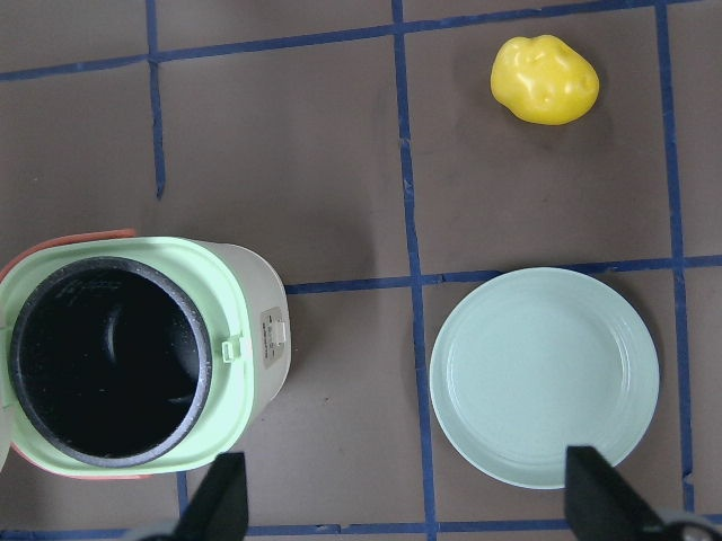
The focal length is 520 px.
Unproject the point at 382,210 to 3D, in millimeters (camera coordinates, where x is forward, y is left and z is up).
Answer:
(499, -15, 55)

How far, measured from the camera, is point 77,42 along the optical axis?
0.523 metres

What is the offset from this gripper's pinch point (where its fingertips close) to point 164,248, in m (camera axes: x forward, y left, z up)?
(0.189, 0.147, 0.072)

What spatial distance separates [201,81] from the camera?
51.2 centimetres

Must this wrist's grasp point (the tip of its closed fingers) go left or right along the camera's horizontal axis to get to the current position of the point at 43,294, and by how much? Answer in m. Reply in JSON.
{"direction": "left", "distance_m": 0.231}

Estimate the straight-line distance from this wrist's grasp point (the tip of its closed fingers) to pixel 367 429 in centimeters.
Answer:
36.1

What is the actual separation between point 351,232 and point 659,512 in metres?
0.390

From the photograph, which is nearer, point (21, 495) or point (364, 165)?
point (364, 165)

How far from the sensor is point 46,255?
36.2 centimetres

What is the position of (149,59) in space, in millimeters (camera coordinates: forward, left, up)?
(516, 217, 207)

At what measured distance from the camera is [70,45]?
1.717ft

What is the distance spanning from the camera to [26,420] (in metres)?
0.364

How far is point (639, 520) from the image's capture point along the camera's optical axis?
111 millimetres

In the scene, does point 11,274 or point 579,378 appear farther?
point 579,378

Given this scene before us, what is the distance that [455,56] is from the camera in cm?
48.8

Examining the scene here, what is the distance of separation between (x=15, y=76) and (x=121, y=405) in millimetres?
363

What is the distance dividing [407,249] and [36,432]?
0.330 m

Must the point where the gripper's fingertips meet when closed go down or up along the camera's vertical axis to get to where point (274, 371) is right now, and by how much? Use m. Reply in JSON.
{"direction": "down", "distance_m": 0.023}

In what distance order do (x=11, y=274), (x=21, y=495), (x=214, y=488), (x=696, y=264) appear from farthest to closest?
(x=21, y=495), (x=696, y=264), (x=11, y=274), (x=214, y=488)

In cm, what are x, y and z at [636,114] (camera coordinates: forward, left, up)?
(47.5, -24.6, 14.0)

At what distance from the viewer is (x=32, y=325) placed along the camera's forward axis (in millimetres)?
358

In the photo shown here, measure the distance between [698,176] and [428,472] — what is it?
0.373 metres

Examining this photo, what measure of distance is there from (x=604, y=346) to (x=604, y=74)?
249mm

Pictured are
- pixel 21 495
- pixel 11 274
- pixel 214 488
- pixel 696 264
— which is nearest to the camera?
pixel 214 488

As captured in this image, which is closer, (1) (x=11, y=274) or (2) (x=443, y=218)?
(1) (x=11, y=274)

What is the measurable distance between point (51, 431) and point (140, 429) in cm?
6.3

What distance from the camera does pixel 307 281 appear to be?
50.8 cm
